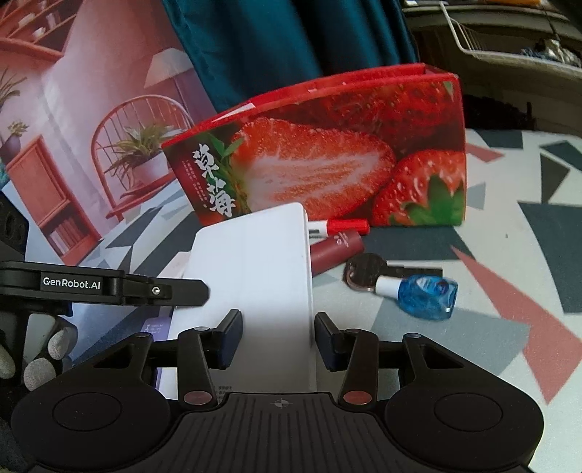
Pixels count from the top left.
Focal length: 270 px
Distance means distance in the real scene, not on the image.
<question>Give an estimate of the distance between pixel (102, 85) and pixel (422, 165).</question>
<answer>104.7 centimeters</answer>
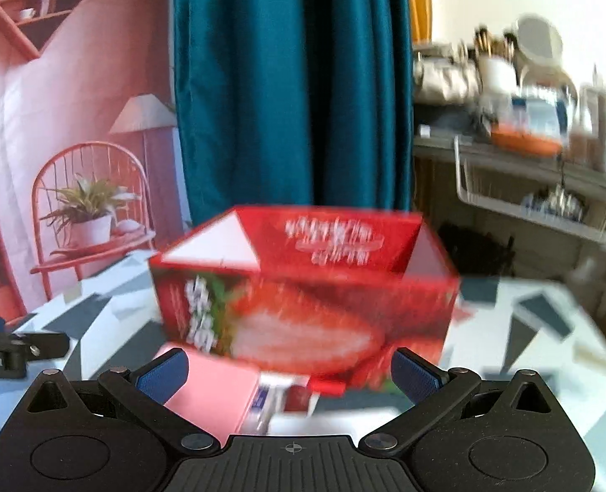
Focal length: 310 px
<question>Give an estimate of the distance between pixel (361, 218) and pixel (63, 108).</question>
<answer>92.4 centimeters</answer>
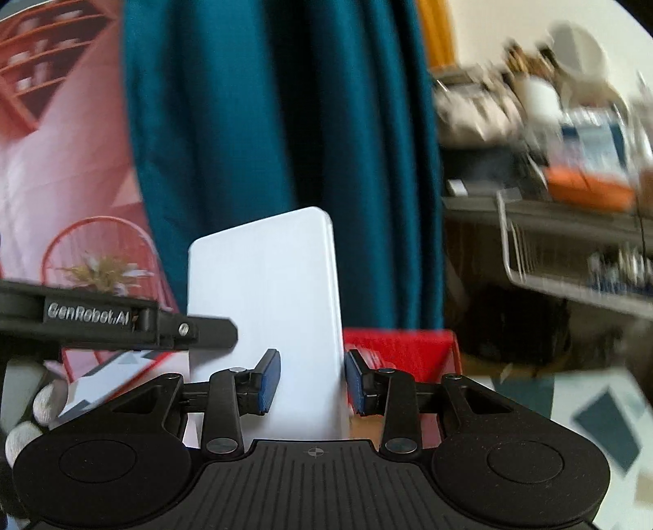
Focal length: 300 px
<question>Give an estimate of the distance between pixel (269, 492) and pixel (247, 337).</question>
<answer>10.7 centimeters</answer>
